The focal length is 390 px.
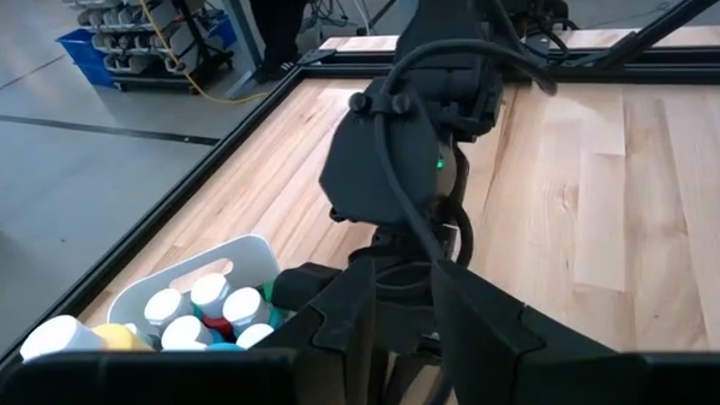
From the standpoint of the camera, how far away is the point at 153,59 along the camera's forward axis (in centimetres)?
298.1

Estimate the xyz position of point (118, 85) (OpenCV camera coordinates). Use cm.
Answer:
(-201.4, -96.9, 327.8)

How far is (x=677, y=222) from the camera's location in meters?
0.357

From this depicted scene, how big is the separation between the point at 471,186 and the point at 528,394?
1.346ft

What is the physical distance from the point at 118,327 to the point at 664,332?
1.246 ft

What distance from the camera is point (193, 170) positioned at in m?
0.560

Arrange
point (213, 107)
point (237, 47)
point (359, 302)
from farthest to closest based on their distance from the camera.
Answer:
point (237, 47) > point (213, 107) > point (359, 302)

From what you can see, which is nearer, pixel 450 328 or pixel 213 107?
pixel 450 328

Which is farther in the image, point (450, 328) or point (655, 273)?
point (655, 273)

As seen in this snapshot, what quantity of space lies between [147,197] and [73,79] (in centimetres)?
244.2

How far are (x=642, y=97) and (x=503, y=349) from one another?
0.588 m

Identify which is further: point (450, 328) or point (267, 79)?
point (267, 79)

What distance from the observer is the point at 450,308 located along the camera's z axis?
3.43 inches

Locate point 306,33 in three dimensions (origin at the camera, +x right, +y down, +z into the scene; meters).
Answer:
(-0.418, -1.328, 3.079)

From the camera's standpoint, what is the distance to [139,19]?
2.647 m

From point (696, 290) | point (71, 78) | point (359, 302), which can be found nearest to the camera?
point (359, 302)

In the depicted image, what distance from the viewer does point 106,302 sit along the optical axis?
433mm

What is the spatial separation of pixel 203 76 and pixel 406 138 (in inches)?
123.97

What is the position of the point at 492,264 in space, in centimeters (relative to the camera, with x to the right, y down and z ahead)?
(12.7, 6.0, 36.6)

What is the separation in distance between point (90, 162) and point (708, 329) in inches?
117.54

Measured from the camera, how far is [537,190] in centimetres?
42.4

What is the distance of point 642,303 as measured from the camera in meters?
0.310

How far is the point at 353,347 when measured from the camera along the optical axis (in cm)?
7.0
